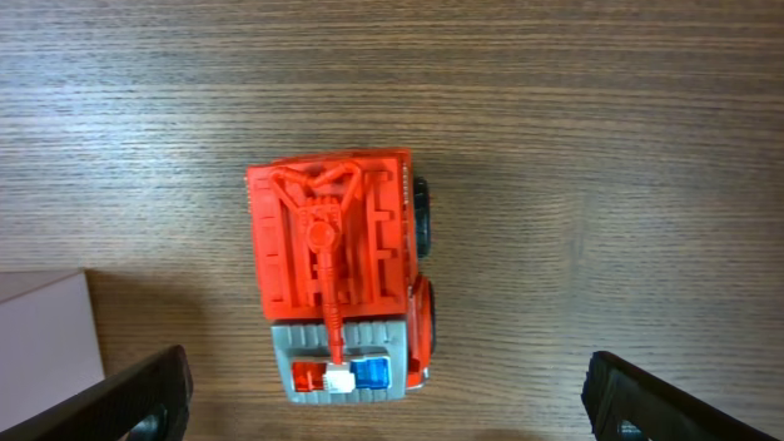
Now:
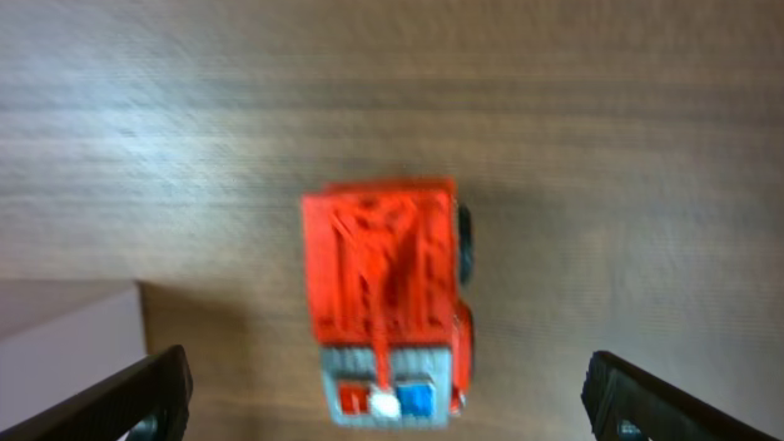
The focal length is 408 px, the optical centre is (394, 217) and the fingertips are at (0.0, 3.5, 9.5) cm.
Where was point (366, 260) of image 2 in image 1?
[313, 231]
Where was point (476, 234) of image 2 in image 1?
[434, 206]
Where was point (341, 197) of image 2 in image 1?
[285, 165]
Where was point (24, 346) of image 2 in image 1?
out of view
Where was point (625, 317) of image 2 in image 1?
[584, 285]
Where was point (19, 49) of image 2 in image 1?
out of view
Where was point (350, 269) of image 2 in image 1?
[297, 242]
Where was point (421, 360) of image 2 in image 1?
[377, 333]
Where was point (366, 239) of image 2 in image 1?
[312, 209]
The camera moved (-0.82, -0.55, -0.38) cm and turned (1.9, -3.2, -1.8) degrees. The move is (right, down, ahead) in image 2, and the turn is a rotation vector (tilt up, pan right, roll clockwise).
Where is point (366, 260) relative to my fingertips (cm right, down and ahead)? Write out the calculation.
In image 1: (313, 231)
Lens distortion: small
Corrected for the turn = (313, 231) rotated by (-1.9, 3.2, 1.8) degrees = (336, 242)
Parallax in x = 336 - 366 = -30 px
Pixels from centre = 336 - 394 = -58 px
Depth = (focal length · move right - pixels from centre · move ahead) / parallax = (408 · (-0.82) - (-58) · (-0.38)) / (-30) = (-334.56 - 22.04) / (-30) = -356.6 / (-30) = 11.9 cm
Right of the camera = (x - centre x) · depth / focal length = (366 - 394) · 11.9 / 408 = -0.8 cm
Down from the camera = (y - centre y) · depth / focal length = (260 - 217) · 11.9 / 408 = 1.3 cm
From the fingertips = (right, down, depth) - fingertips = (-0.8, 1.3, 11.9) - (0.0, 3.5, 9.5) = (-0.8, -2.2, 2.4) cm
Is that point where the fingertips would close? no
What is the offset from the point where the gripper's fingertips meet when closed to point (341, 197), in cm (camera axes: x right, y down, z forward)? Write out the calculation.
In image 1: (285, 165)
Lens distortion: small
Corrected for the turn = (285, 165) rotated by (-1.9, 3.2, 1.8) degrees = (311, 176)
Parallax in x = 311 - 341 = -30 px
Pixels from centre = 311 - 394 = -83 px
Depth = (focal length · move right - pixels from centre · move ahead) / parallax = (408 · (-0.82) - (-83) · (-0.38)) / (-30) = (-334.56 - 31.54) / (-30) = -366.1 / (-30) = 12.2 cm
Right of the camera = (x - centre x) · depth / focal length = (341 - 394) · 12.2 / 408 = -1.6 cm
Down from the camera = (y - centre y) · depth / focal length = (197 - 217) · 12.2 / 408 = -0.6 cm
From the fingertips = (right, down, depth) - fingertips = (-1.6, -0.6, 12.2) - (0.0, 3.5, 9.5) = (-1.6, -4.1, 2.7) cm
Is that point where the fingertips would close? no
